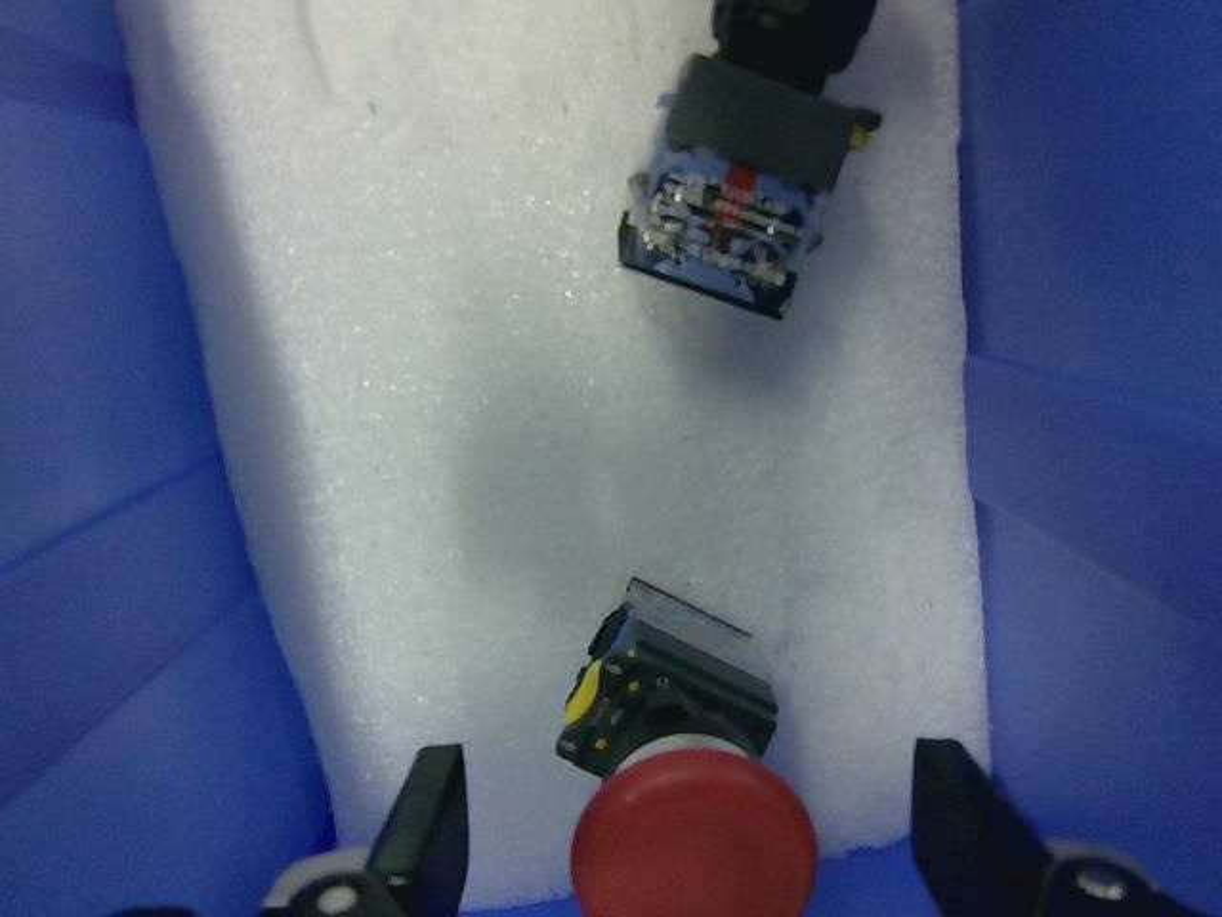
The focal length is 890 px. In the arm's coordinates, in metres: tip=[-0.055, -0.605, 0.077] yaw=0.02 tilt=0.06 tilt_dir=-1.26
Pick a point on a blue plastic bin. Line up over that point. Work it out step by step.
Blue plastic bin: pixel (163, 778)
Where the gripper would land: (684, 779)
Error right in the picture: about -0.097 m
Error up in the picture: about 0.000 m
Picture right, in the arm's axes = (cos(yaw), sin(yaw)) = (cos(0.02), sin(0.02)) = (1.000, 0.020)
Picture up, in the arm's axes = (-sin(yaw), cos(yaw)) = (-0.020, 1.000)
Move = error right * picture right + error up * picture up = -0.097 * (1.000, 0.020) + 0.000 * (-0.020, 1.000) = (-0.097, -0.002) m
Target = tip + move = (-0.055, -0.605) + (-0.097, -0.002) = (-0.152, -0.607) m
Length of the move = sqrt((-0.097)^2 + (-0.002)^2) = 0.097 m
Lined up to begin with (within 0.02 m)? 0.097 >= 0.02, so no
